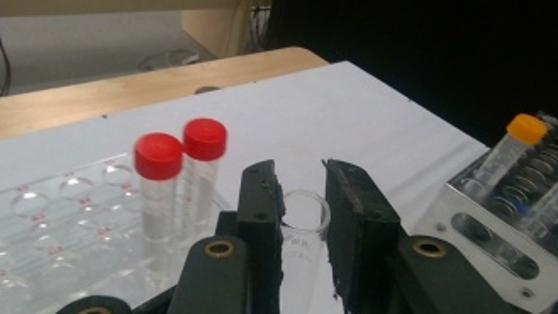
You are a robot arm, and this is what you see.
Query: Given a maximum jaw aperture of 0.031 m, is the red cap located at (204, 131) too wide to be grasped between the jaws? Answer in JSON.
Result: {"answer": false}
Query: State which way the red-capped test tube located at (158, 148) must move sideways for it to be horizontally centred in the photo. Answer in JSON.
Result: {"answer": "right"}
